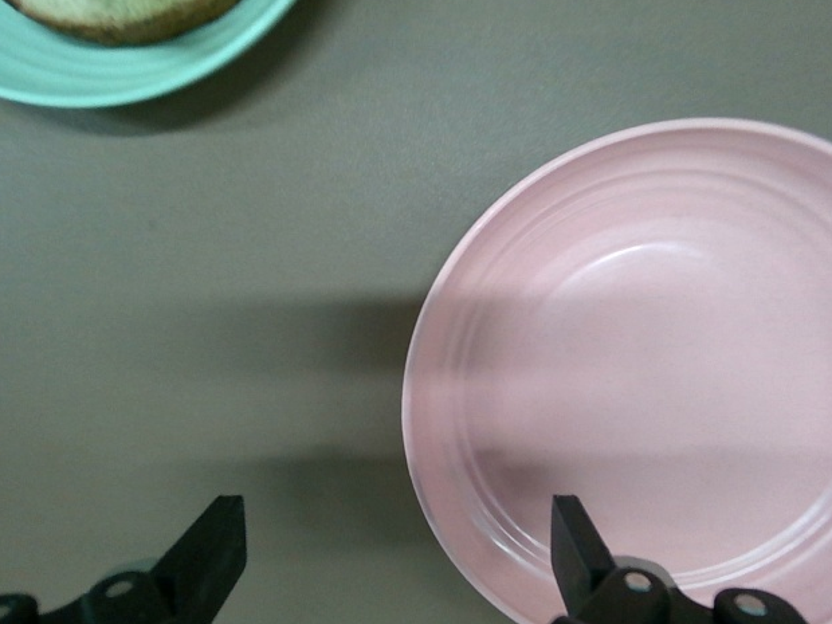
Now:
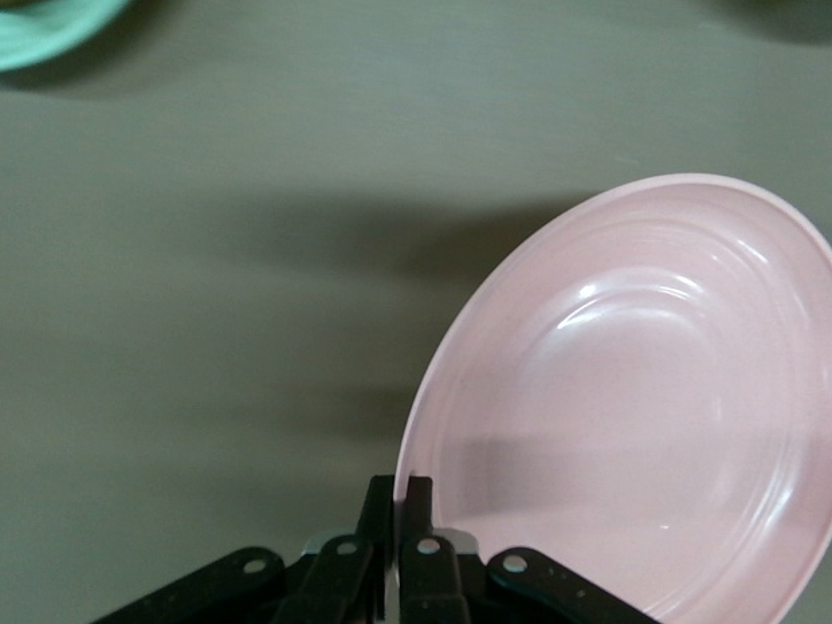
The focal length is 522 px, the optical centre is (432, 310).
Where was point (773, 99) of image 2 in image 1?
out of view
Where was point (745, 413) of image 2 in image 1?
out of view
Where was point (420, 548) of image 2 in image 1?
on the gripper
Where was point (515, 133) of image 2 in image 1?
[758, 95]
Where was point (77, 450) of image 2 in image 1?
hidden
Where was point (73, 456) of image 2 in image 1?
hidden
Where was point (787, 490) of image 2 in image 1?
out of view
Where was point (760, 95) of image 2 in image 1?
out of view
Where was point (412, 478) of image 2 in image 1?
on the gripper
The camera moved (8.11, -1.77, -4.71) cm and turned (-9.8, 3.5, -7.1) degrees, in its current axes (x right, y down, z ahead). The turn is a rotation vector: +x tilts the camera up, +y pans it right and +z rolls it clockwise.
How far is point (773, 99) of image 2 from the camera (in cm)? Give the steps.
Same point in image 1: out of view, so can't triangulate
Estimated depth: about 22.0 cm
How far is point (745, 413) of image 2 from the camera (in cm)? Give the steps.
Same point in image 1: out of view, so can't triangulate
Estimated depth: about 15.9 cm
